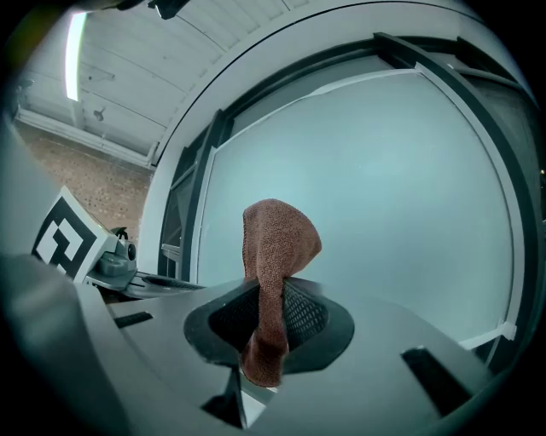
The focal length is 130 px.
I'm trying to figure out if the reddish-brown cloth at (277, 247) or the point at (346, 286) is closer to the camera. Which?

The reddish-brown cloth at (277, 247).

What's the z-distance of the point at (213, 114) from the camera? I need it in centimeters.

113.8 cm.

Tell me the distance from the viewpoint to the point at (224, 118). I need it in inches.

44.1 in.

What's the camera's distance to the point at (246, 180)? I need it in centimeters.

68.9 cm.

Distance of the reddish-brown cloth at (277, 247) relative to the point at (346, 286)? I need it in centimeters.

37.1 cm.

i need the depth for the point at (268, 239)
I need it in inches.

4.0 in.

